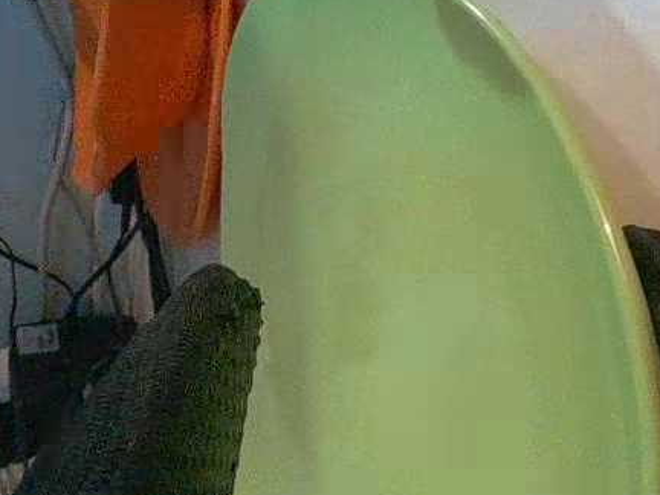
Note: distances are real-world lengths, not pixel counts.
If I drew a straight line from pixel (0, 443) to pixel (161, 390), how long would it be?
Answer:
55.6 cm
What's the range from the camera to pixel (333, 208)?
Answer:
18.8 cm
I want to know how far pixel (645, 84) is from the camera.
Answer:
9.4 cm
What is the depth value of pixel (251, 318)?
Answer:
9.9 cm
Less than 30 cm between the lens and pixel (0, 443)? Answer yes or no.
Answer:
No
